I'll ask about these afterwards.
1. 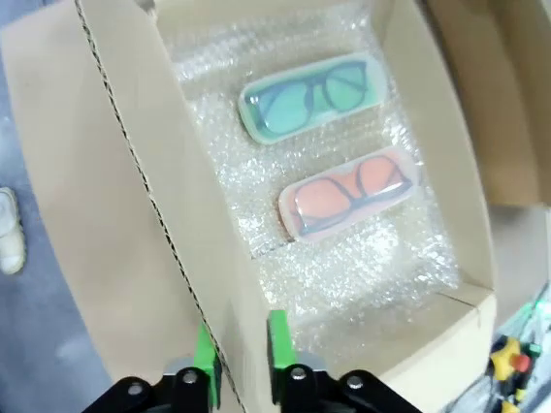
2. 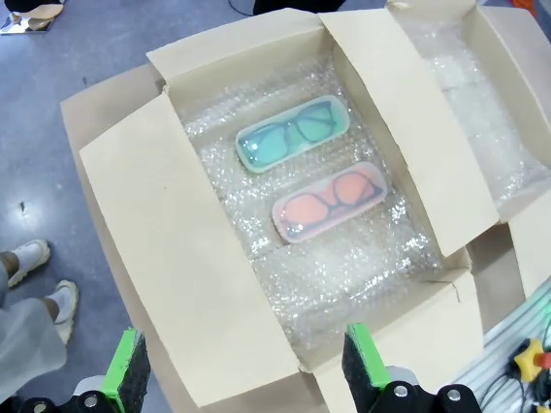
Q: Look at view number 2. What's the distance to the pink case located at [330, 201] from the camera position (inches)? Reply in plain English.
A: The pink case located at [330, 201] sits 18 in from the camera.
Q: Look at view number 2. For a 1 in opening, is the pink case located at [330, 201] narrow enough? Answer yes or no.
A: No
